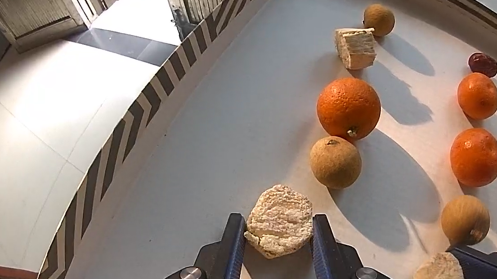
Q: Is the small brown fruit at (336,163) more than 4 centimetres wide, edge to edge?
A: Nope.
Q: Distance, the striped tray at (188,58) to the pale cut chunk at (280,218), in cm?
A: Approx. 9.6 centimetres.
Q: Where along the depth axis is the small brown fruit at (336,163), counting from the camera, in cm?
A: Approx. 12.1 centimetres.
